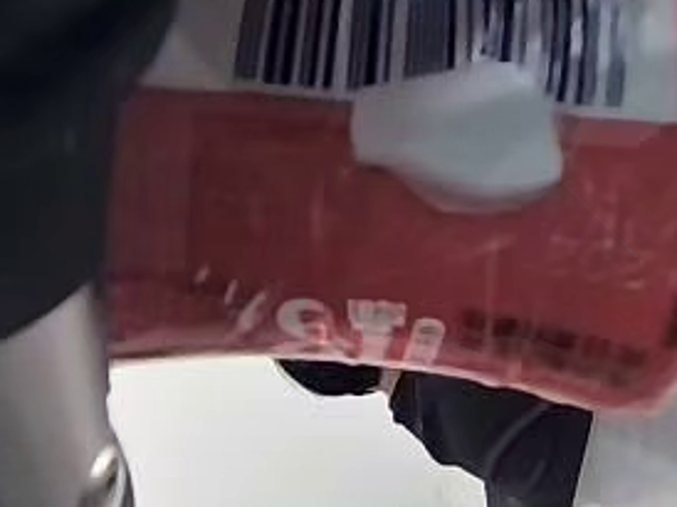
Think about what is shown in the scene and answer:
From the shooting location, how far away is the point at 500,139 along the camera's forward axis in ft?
0.305

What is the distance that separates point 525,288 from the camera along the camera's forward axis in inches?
3.94

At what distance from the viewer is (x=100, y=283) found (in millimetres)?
74

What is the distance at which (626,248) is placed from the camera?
0.325 ft

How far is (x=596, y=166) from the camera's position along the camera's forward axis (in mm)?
96

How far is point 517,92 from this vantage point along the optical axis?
0.093 metres

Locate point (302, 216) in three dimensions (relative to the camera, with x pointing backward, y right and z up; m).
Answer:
(-0.094, -0.005, 0.005)

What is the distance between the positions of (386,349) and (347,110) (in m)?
0.032

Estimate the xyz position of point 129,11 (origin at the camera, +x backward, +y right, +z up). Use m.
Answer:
(-0.057, -0.017, 0.019)

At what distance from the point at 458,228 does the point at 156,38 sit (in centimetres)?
4.8

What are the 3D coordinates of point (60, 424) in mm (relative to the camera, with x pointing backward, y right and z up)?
(-74, -28, -17)

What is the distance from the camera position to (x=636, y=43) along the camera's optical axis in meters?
0.095

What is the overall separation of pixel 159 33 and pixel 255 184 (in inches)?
1.28

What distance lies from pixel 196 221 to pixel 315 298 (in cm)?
1.8

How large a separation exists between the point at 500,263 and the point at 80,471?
5.6 centimetres

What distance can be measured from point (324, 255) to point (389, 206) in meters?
0.010

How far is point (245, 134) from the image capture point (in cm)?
9.1

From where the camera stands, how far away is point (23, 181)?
2.23 inches
